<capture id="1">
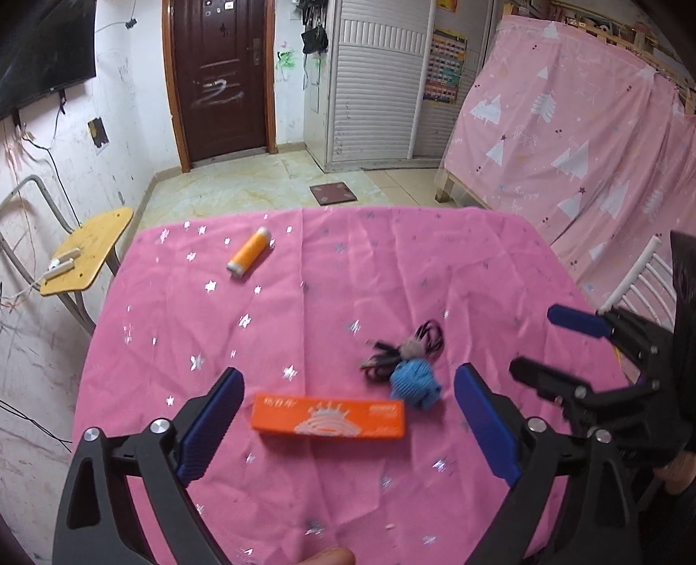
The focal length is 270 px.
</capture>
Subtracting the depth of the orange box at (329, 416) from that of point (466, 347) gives six centimetres.
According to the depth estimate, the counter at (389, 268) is twenty-six centimetres from the camera.
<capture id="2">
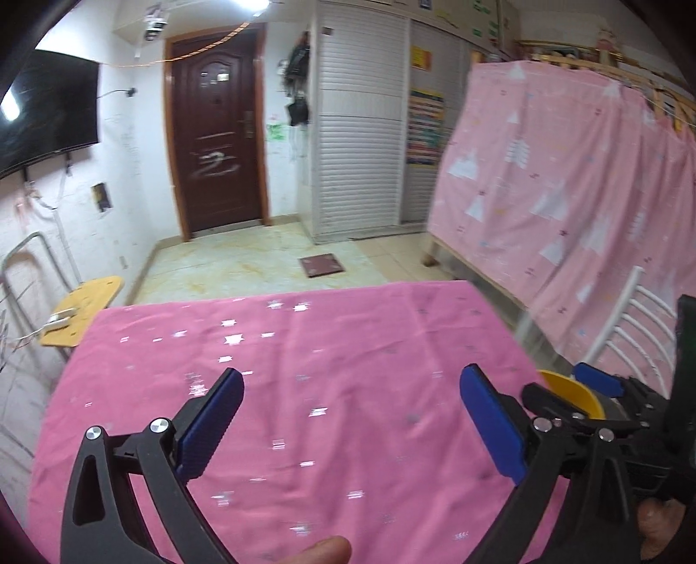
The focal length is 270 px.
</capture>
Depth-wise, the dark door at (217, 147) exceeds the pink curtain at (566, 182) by one hundred four centimetres.
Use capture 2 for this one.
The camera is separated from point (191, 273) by one hundred seventy-five centimetres.
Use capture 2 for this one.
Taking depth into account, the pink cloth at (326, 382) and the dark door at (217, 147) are two hundred forty-five centimetres apart.
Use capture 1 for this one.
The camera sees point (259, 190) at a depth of one hundred seventy-eight centimetres.
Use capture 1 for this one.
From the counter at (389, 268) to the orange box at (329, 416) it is sixteen centimetres.
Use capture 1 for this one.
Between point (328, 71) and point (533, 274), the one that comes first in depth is point (533, 274).
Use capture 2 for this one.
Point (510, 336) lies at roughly twenty-eight centimetres from the camera.
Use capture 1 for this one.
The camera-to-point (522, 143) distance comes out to one hundred nine centimetres.
